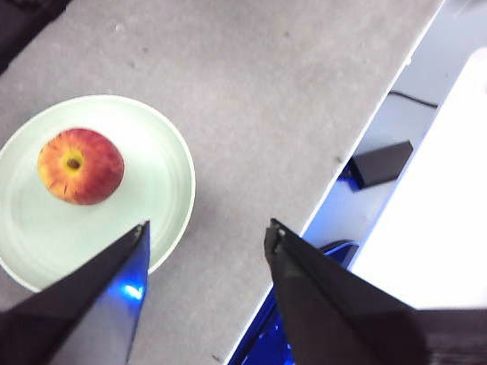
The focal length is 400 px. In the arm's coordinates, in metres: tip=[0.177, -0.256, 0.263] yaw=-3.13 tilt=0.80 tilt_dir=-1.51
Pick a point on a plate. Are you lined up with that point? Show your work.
Plate: at (43, 236)
Where the gripper would land if it went straight down: (225, 302)
Offset right in the picture ~ -0.175 m
Offset up in the picture ~ 0.062 m
Picture right, in the arm's axes = (cos(yaw), sin(yaw)) = (cos(-3.13), sin(-3.13)) = (-1.000, -0.012)
Picture up, in the arm's axes = (-sin(yaw), cos(yaw)) = (0.012, -1.000)
Move = offset right * picture right + offset up * picture up = -0.175 * (-1.000, -0.012) + 0.062 * (0.012, -1.000) = (0.176, -0.060) m
Goal = tip + move = (0.177, -0.256) + (0.176, -0.060) = (0.353, -0.316) m
Distance to move = sqrt(0.176**2 + (-0.060)**2) = 0.186 m
Lined up (within 0.02 m)? 0.186 >= 0.02, so no
